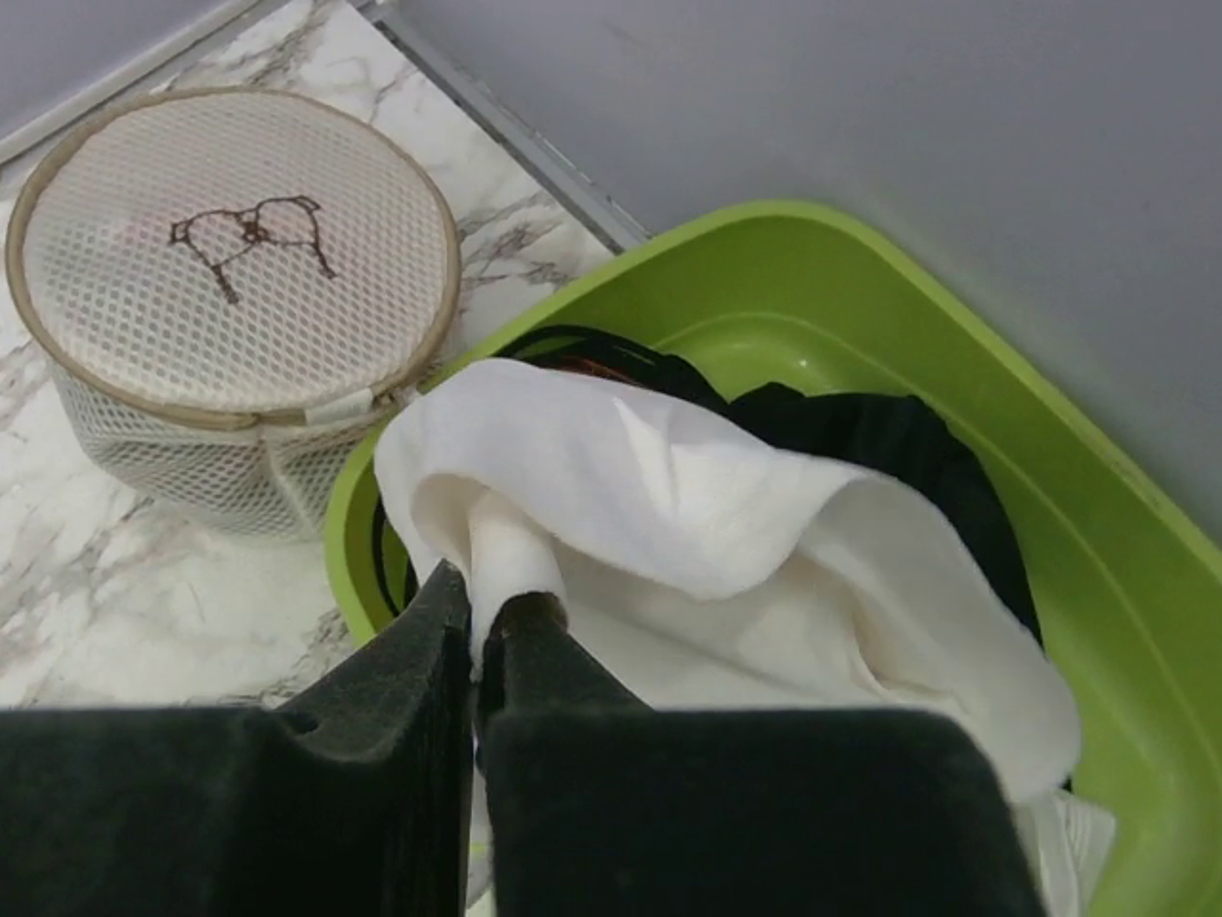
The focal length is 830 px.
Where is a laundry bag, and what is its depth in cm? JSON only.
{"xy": [231, 247], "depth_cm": 29.5}
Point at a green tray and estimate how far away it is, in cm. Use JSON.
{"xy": [770, 291], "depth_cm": 39.6}
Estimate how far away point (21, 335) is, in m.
0.46
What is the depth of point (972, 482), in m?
0.36
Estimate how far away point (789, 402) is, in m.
0.36
